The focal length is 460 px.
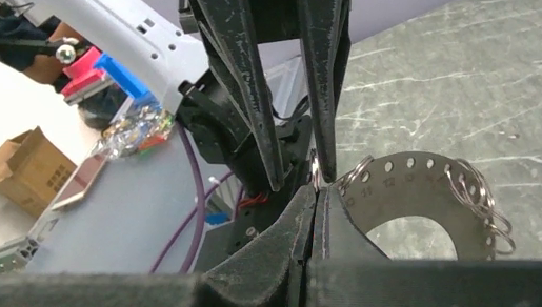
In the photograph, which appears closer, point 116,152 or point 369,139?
point 369,139

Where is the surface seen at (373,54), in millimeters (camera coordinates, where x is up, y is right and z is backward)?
(140, 144, -626)

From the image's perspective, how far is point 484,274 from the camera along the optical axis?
3.2 cm

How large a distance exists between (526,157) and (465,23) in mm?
262

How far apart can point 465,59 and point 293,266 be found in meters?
0.48

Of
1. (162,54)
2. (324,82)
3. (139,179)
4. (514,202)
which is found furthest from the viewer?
(139,179)

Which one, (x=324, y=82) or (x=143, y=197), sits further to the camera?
(x=143, y=197)

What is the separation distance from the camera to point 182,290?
1.37 inches

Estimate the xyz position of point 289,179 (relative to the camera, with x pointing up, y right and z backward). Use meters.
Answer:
(-0.028, 0.022, -0.499)

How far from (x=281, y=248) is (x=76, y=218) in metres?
0.76

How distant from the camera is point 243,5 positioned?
0.519 ft

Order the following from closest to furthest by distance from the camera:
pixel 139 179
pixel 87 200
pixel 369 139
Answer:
pixel 369 139, pixel 139 179, pixel 87 200

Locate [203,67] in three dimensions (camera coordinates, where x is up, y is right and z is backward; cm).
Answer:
(8.0, -6.1, -43.9)

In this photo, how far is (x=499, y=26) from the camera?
1.638ft

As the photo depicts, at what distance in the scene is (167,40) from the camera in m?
0.43

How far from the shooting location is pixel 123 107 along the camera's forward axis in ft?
3.73

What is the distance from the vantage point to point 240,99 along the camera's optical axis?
7.98 inches

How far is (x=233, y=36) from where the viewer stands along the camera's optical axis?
0.523 feet

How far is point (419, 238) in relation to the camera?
1.170ft

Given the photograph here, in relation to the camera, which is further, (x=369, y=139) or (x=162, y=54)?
(x=369, y=139)

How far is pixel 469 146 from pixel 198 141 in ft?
0.85

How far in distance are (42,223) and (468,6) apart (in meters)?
0.76

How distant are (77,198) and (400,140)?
0.59 meters
